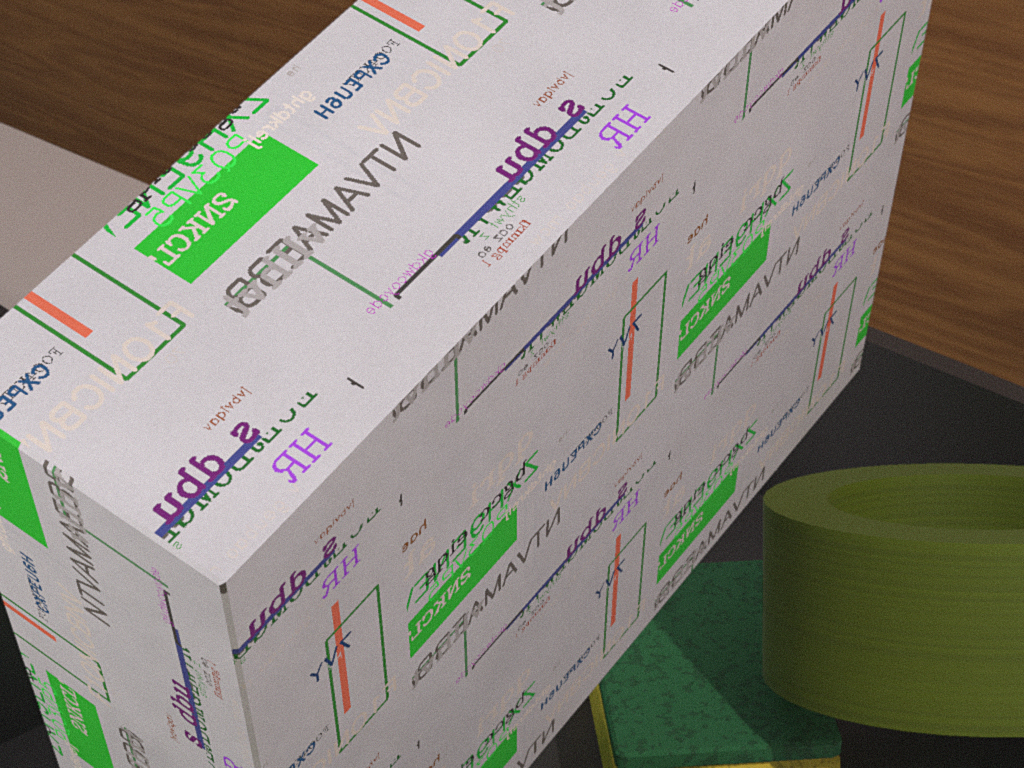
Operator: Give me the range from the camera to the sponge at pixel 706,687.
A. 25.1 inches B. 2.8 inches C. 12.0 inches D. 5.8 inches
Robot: A
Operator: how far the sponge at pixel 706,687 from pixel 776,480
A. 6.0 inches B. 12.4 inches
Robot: A
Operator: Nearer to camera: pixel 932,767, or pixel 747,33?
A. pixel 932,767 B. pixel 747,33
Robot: B
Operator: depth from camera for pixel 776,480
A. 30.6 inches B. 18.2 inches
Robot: A
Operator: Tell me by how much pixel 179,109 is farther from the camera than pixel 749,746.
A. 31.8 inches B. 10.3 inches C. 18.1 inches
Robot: A
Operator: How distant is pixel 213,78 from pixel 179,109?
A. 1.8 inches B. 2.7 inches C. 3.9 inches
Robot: A
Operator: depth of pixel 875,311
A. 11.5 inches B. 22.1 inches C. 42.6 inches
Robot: C
